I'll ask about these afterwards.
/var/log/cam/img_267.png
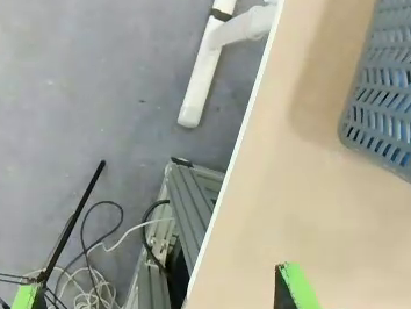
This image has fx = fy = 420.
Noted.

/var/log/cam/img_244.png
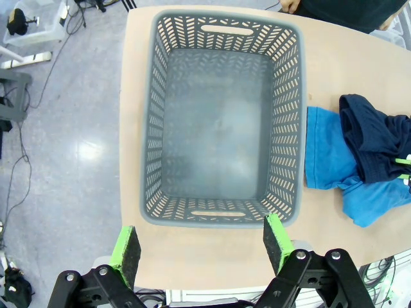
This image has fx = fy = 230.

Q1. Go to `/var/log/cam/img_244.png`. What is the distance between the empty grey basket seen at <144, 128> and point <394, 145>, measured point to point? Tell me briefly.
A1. Close to 0.449 m.

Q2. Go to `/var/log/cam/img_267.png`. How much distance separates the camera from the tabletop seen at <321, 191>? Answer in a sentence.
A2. It's roughly 0.368 m from the lens.

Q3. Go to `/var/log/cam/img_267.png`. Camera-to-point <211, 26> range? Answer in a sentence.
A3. It's about 1.155 m away.

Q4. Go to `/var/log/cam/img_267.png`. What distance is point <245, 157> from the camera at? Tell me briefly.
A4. Approximately 0.348 m.

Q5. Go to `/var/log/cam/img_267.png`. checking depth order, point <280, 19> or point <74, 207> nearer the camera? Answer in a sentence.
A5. That's point <280, 19>.

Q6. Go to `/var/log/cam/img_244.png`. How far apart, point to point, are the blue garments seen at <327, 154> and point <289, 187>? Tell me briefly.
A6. Best guess: 0.165 m.

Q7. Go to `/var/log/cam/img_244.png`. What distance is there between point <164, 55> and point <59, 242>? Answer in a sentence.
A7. My estimate is 1.521 m.

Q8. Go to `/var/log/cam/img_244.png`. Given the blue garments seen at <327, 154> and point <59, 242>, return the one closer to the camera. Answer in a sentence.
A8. Pretty sure it's the blue garments seen at <327, 154>.

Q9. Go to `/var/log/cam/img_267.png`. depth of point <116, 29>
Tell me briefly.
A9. 1.127 m, roughly.

